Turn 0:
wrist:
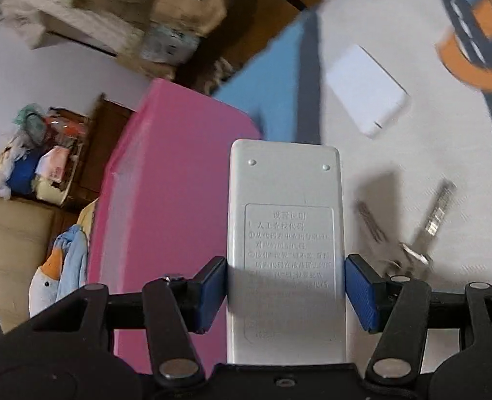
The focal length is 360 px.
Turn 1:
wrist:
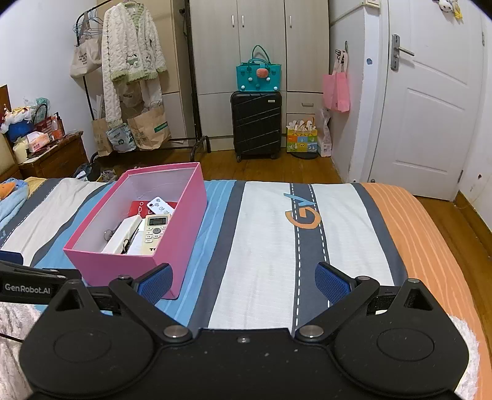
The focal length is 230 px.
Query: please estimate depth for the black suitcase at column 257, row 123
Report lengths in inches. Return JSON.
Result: {"value_in": 61.6}
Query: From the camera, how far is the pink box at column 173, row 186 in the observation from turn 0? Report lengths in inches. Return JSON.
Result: {"value_in": 10.7}
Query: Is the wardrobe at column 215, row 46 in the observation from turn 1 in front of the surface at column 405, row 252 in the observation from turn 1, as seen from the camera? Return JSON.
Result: {"value": false}
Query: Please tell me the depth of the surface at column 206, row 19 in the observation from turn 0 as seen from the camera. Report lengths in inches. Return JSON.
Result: {"value_in": 55.4}
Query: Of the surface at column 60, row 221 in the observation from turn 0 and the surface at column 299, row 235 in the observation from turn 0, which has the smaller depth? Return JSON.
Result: {"value": "surface at column 299, row 235 in the observation from turn 0"}
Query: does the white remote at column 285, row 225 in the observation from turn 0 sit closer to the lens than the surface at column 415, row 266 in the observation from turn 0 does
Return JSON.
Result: {"value": true}
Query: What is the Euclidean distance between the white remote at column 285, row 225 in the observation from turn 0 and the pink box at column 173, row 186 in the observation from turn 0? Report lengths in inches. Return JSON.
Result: {"value_in": 6.1}
